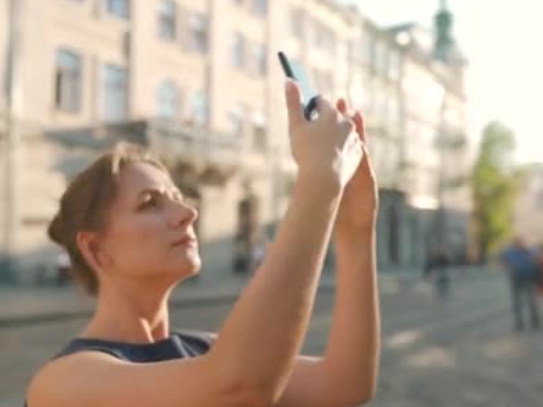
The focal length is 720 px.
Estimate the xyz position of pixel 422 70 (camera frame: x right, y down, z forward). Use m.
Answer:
(1.85, -1.64, 9.04)

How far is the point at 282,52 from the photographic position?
3.13 ft

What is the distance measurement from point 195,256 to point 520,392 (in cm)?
524

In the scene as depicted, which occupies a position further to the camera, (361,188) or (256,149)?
(256,149)

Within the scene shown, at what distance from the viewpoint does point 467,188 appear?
17.8 metres

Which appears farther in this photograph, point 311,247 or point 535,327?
point 535,327

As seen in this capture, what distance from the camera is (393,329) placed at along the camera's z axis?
9.59 meters

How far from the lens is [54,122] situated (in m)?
16.8

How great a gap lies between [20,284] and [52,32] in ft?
19.4

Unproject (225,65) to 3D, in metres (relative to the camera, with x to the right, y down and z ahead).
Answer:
(-1.20, -3.60, 18.94)

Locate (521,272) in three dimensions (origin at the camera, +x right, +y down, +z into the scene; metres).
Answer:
(3.61, 1.01, 10.74)

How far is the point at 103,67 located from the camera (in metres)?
17.9

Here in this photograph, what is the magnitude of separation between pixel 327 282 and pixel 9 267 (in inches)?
615

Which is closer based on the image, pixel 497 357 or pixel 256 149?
pixel 497 357

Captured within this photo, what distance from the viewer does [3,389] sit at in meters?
5.26

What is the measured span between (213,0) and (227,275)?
315 inches

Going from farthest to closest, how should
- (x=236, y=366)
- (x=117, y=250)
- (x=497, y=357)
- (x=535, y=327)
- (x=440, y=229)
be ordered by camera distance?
1. (x=440, y=229)
2. (x=535, y=327)
3. (x=497, y=357)
4. (x=117, y=250)
5. (x=236, y=366)

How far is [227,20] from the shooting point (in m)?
18.7

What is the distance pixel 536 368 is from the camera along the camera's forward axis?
687 cm

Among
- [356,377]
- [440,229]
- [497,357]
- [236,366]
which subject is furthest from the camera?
[440,229]

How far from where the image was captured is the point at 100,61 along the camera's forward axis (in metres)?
17.8

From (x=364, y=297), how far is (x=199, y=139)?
18.6 m

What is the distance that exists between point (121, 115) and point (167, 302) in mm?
18026
